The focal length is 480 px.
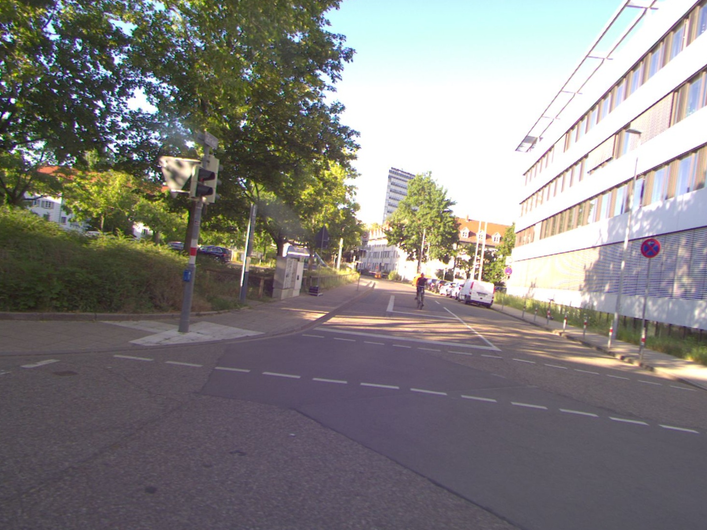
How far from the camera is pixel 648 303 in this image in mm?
23798

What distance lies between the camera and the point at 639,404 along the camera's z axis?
742 cm

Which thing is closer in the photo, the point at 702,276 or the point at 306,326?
the point at 306,326

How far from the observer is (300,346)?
9.14 metres

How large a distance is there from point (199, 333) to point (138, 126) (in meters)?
11.7

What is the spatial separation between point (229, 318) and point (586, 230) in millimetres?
31291

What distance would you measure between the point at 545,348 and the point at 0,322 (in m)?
12.8

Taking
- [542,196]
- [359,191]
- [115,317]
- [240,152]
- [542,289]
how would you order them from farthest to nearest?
1. [542,196]
2. [542,289]
3. [359,191]
4. [240,152]
5. [115,317]

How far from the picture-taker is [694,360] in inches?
572

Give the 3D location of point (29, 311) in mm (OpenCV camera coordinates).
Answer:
(-5216, 731, 8174)

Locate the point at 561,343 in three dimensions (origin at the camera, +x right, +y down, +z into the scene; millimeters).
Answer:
(7255, 2635, 16220)

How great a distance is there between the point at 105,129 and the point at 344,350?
12.8 metres

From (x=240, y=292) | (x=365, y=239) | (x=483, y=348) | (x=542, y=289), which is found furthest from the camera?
(x=542, y=289)

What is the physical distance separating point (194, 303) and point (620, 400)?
854 cm

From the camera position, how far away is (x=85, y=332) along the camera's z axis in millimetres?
7854

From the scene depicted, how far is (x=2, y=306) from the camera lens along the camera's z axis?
7.97 m

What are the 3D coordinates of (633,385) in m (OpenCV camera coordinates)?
(5.74, 2.37, 9.40)

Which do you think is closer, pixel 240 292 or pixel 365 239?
pixel 240 292

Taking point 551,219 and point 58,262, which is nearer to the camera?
point 58,262

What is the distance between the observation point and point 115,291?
9.19 metres

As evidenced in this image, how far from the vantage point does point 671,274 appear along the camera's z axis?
22105 mm

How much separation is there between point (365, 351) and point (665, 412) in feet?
16.9

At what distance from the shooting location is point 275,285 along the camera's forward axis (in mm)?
17297
